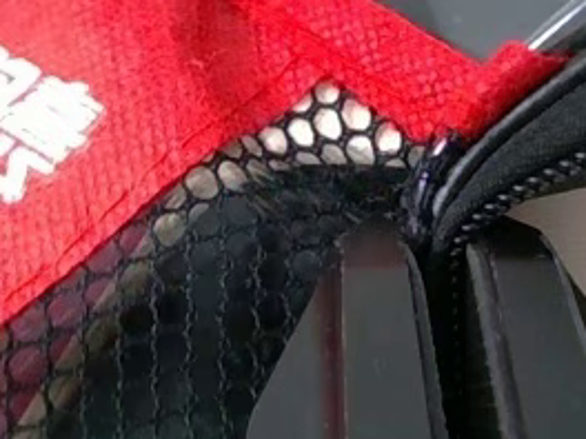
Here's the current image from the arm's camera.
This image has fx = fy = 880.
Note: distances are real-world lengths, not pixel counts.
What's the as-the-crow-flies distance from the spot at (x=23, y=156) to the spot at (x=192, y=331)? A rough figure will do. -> About 3 cm.
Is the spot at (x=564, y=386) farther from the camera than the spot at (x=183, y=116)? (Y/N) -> N.
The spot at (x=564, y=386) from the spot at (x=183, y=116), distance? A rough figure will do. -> About 5 cm.
